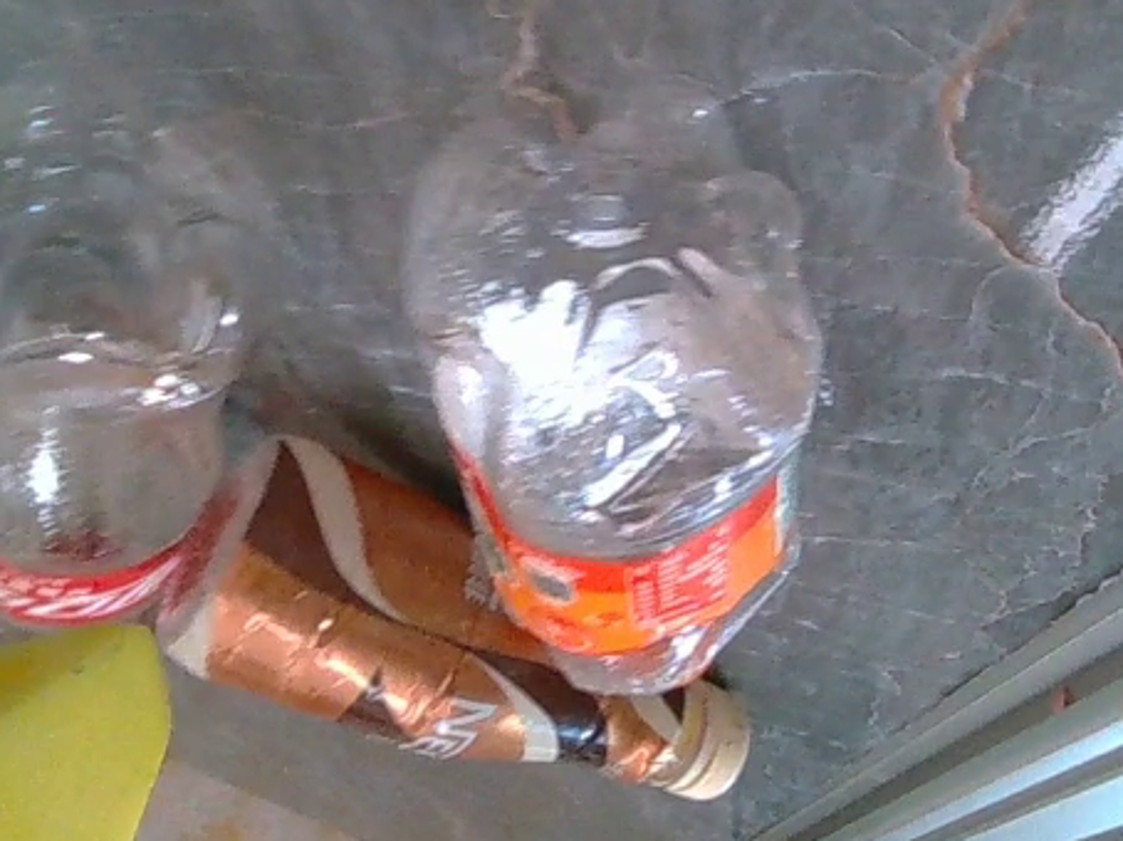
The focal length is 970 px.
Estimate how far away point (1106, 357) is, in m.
0.158
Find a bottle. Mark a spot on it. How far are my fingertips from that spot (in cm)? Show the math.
Where the fingertips would meet: pixel (647, 664), depth ≈ 9.3 cm
Bottle: pixel (609, 307), depth ≈ 11.3 cm
Forward = object depth - fingertip depth = 11.3 - 9.3 = 2.0 cm
Right of the fingertips ≈ -0.4 cm
Down from the fingertips ≈ -3.4 cm
Total distance = √(forward² + right² + down²) = √(2.0² + (-0.4)² + (-3.4)²) = 4.0 cm
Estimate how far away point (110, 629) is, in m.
0.086
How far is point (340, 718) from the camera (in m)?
0.232
